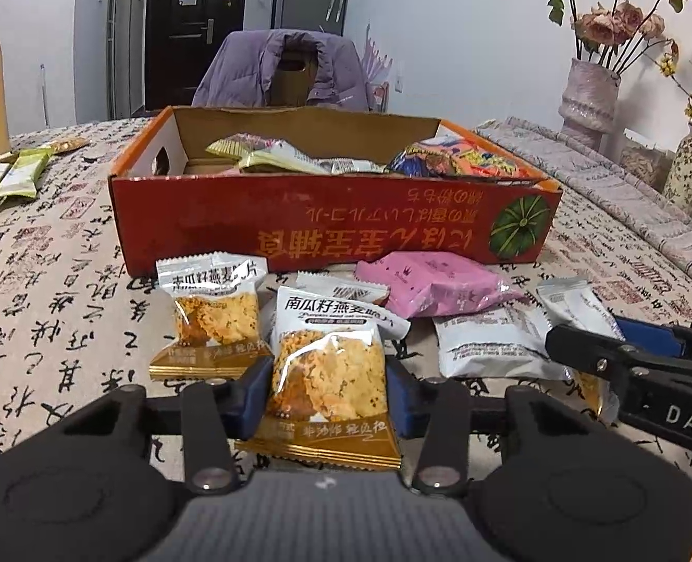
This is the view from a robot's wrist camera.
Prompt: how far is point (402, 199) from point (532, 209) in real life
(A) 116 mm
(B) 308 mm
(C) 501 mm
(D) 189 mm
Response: (A) 116 mm

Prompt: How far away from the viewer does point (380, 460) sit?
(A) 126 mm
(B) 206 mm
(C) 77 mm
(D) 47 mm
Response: (A) 126 mm

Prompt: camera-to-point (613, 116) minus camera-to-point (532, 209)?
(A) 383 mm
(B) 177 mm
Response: (A) 383 mm

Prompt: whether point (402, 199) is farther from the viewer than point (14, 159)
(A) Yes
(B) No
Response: (B) No

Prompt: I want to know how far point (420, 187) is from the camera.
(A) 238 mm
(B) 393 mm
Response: (A) 238 mm

